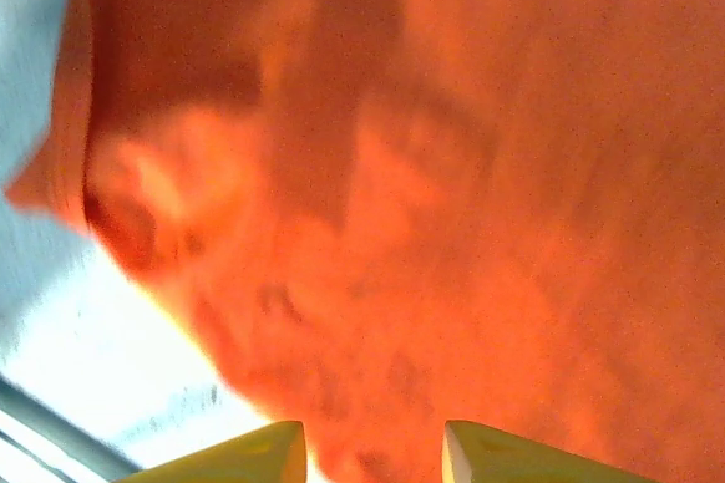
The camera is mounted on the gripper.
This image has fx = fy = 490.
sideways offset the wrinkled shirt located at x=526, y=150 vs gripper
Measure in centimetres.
right 6.4
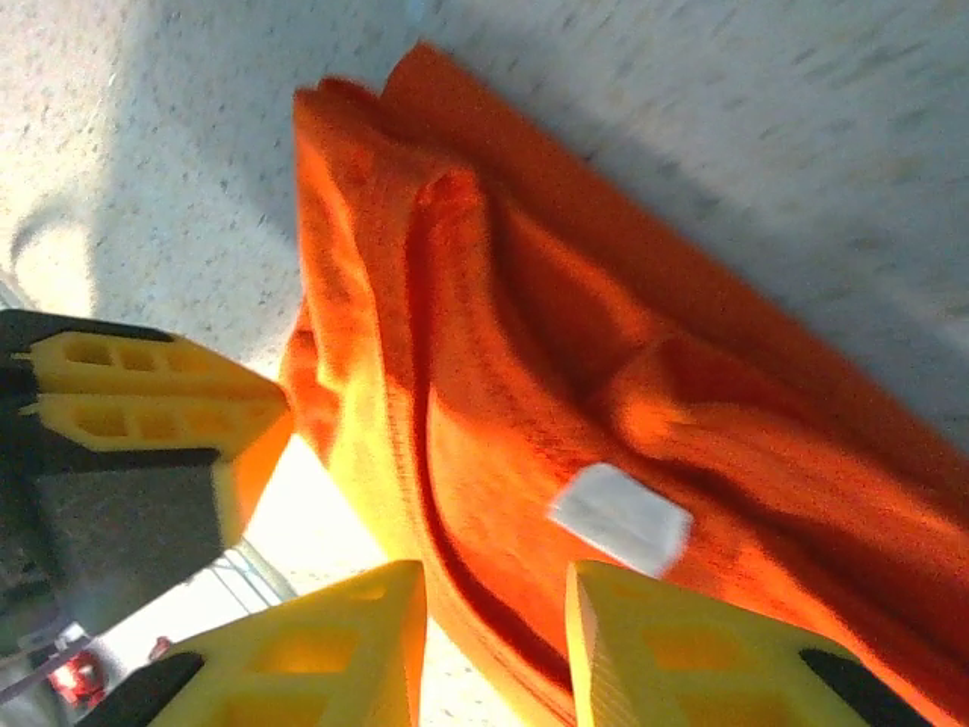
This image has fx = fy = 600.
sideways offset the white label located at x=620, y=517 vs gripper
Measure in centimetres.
right 2.5
